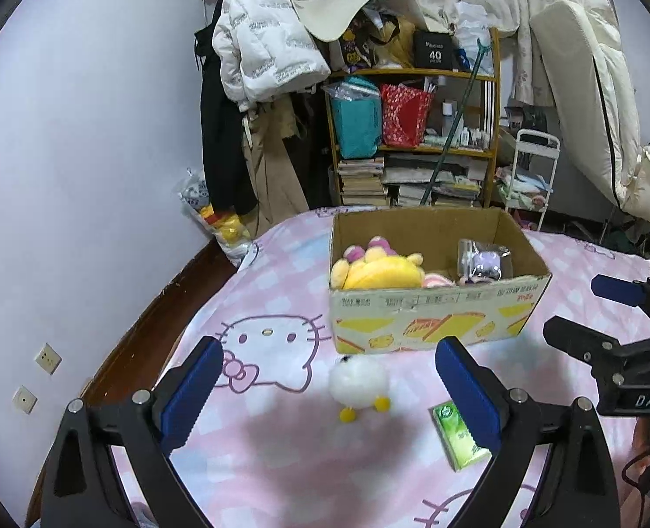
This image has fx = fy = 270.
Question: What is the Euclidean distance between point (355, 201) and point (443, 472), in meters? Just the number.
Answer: 1.096

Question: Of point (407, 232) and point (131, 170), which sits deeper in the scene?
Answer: point (131, 170)

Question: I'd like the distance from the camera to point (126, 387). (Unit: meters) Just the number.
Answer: 0.787

